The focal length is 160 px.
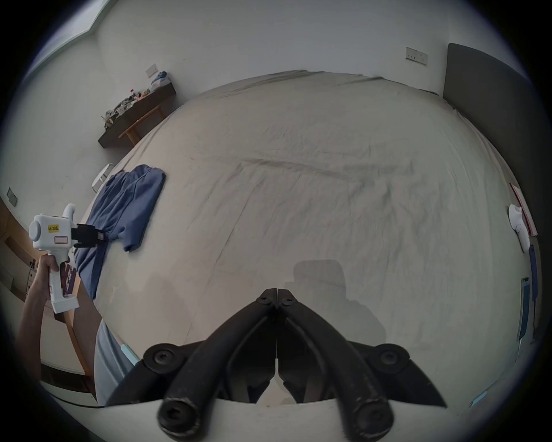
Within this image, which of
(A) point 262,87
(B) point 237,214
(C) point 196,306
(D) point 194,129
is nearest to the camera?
(C) point 196,306

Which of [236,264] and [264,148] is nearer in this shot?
[236,264]

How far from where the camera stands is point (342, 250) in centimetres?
17.9

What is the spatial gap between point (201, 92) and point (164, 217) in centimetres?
150.9

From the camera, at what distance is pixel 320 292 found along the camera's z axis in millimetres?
160

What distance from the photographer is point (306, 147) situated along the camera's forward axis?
0.293m

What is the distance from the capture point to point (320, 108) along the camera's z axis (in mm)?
395

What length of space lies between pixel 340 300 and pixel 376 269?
5.5 centimetres

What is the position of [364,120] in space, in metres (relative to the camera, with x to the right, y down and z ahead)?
(0.229, -0.259, 0.330)

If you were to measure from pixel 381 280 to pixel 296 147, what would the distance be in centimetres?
26.9

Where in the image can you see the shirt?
[125,203]

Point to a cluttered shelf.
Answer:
(140, 110)

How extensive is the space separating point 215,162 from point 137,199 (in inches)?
9.28

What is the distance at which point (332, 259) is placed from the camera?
0.578ft

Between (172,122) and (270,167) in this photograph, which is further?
(172,122)

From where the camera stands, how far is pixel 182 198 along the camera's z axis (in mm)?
282

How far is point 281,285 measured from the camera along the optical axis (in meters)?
0.171

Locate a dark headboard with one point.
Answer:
[492,104]

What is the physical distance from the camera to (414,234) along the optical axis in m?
0.167

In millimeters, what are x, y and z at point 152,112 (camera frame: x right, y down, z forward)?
(-1006, -885, 875)
